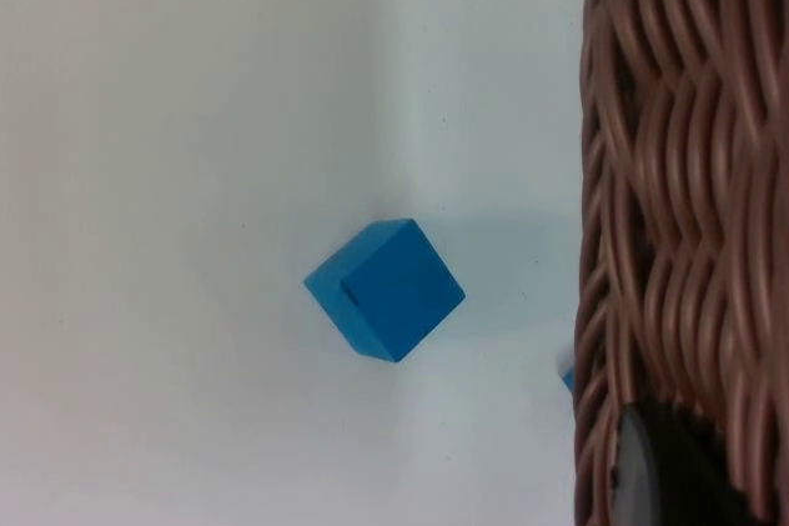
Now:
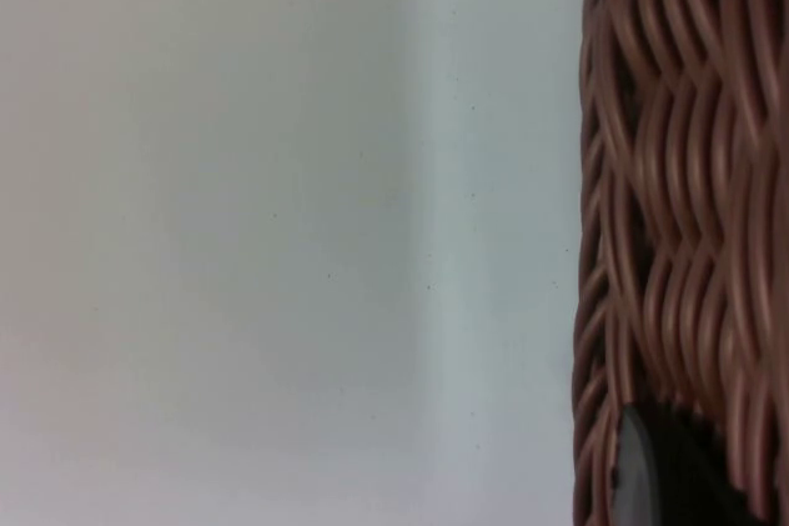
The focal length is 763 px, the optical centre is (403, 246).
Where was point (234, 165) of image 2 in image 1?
[203, 175]
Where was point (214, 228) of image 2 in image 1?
[182, 237]
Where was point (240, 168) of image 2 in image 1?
[209, 177]
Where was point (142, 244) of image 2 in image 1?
[109, 254]
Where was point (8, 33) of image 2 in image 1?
out of view
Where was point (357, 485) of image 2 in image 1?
[327, 497]
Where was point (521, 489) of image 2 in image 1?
[491, 499]
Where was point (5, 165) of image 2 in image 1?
out of view
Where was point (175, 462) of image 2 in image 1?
[141, 476]
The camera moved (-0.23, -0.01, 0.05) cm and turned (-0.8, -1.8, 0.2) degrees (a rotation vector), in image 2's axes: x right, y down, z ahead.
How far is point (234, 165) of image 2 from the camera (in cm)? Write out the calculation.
In image 1: (203, 175)
Lens distortion: small
Corrected for the turn = (203, 175) rotated by (0.8, 1.8, -0.2) degrees = (228, 165)
Parallax in x = 228 - 234 = -6 px, too small to triangulate
Depth ≈ 36.5 cm
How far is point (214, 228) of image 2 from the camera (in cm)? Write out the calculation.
In image 1: (182, 237)
Lens distortion: small
Corrected for the turn = (182, 237) rotated by (0.8, 1.8, -0.2) degrees = (208, 227)
Parallax in x = 208 - 214 = -6 px, too small to triangulate
Depth ≈ 36.1 cm
